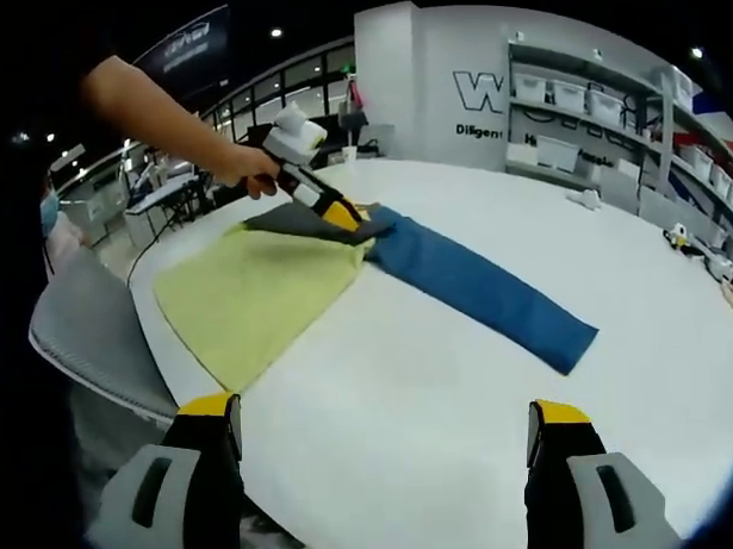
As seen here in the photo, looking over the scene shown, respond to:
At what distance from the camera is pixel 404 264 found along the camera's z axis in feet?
1.06

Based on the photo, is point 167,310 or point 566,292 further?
point 167,310

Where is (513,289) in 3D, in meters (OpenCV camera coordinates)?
(0.174, 0.017, 0.264)

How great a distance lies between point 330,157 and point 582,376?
2.64m

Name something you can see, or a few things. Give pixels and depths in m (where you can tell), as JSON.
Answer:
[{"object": "grey chair", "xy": [86, 347]}, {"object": "long-sleeved garment", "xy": [271, 292], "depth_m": 0.300}]

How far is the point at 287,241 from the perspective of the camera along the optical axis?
1.393 feet

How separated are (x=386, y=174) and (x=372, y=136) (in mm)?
1860

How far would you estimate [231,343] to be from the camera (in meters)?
0.23

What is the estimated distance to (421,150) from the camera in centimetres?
249.3

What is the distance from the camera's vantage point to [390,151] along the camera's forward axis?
226.3cm

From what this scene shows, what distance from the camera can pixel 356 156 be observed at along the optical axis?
228.0 cm

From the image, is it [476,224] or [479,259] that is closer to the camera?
[479,259]

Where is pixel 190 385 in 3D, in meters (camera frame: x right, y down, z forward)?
(-0.174, 0.104, 0.184)

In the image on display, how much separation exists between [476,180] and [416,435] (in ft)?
2.70

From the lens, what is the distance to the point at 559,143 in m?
1.46

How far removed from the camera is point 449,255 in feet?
1.11

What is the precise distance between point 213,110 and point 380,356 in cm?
736.9

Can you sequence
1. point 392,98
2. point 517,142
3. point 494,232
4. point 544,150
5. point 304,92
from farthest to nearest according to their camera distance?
point 304,92, point 392,98, point 517,142, point 544,150, point 494,232
